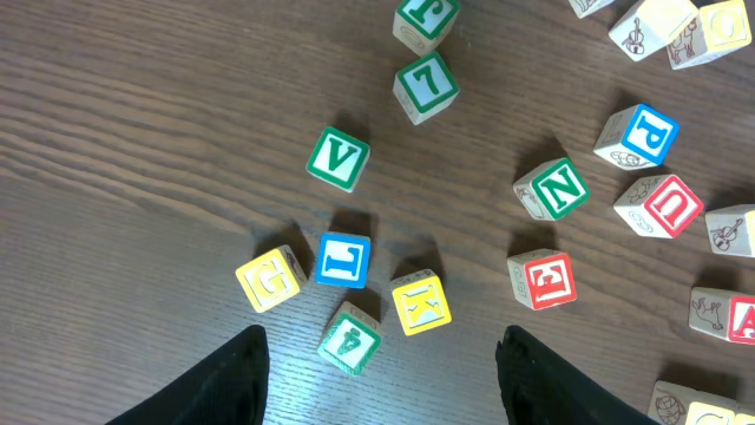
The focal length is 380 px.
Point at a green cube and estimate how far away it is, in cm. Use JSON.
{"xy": [339, 158], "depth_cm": 23.2}
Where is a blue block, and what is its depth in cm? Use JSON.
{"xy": [345, 248], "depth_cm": 23.2}
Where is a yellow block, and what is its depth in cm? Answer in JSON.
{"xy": [266, 273], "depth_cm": 23.0}
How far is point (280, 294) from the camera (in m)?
0.230
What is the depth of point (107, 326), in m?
0.256
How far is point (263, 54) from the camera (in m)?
0.261
